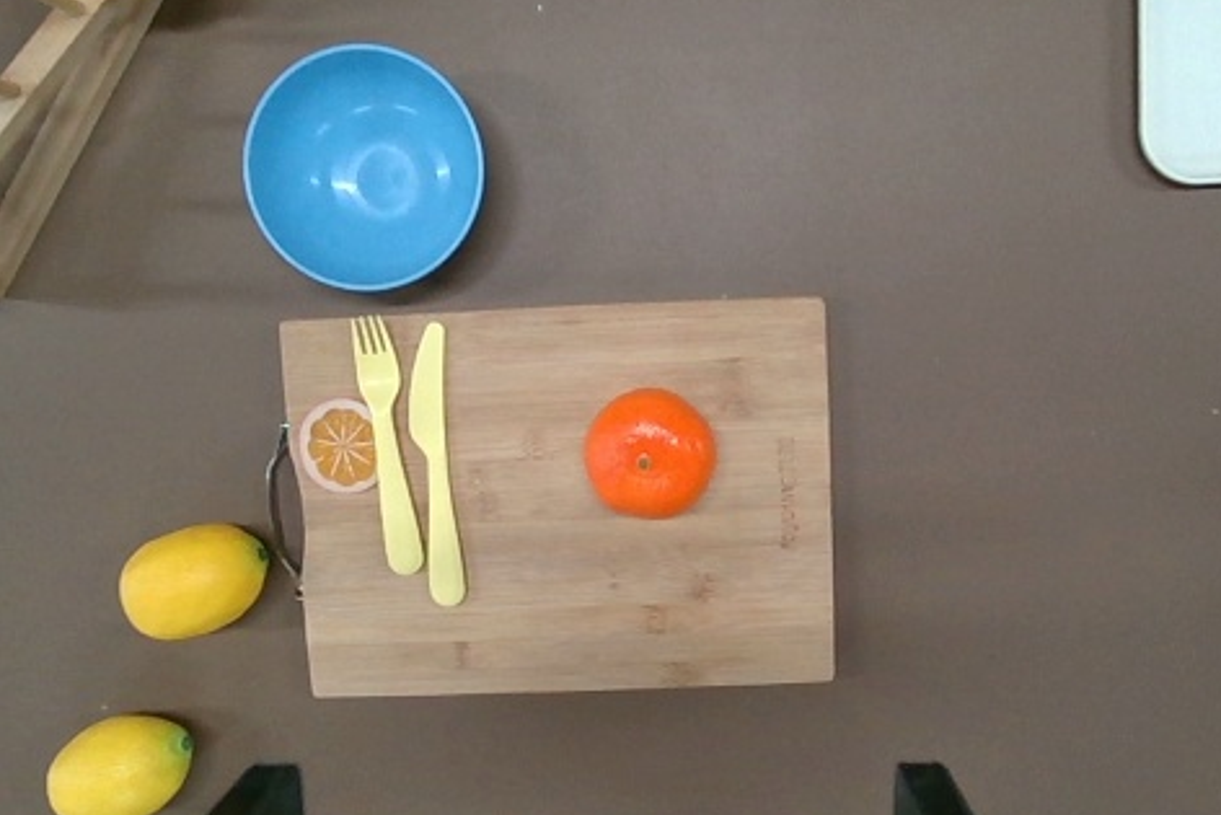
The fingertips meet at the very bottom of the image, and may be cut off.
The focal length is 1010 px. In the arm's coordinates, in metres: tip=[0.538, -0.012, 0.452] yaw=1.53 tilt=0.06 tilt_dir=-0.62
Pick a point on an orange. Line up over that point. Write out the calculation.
Orange: pixel (648, 448)
Going straight down, the gripper lands at: (671, 418)
Error right in the image ≈ -0.013 m
Error up in the image ≈ -0.016 m
Image right, in the arm's axes = (cos(yaw), sin(yaw)) = (cos(1.53), sin(1.53)) = (0.041, 0.999)
Image up, in the arm's axes = (-sin(yaw), cos(yaw)) = (-0.999, 0.041)
Move = error right × image right + error up × image up = -0.013 × (0.041, 0.999) + (-0.016) × (-0.999, 0.041) = (0.015, -0.014) m
Target = tip + move = (0.538, -0.012) + (0.015, -0.014) = (0.553, -0.026) m
Length of the move = √(0.015² + (-0.014)²) = 0.021 m
Already lined up (within 0.02 m)? 0.021 ≥ 0.02, so no
